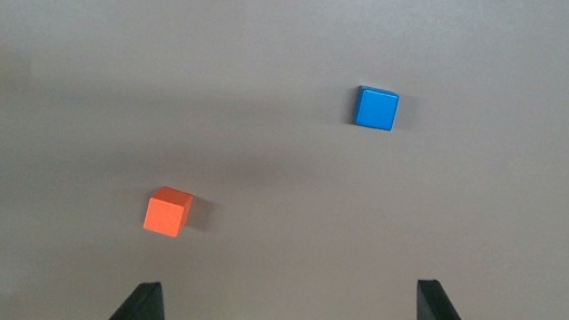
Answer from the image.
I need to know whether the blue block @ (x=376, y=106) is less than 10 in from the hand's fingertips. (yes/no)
no
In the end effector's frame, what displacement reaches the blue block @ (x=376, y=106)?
right by 3.7 in, up by 1.7 in, forward by 16.7 in
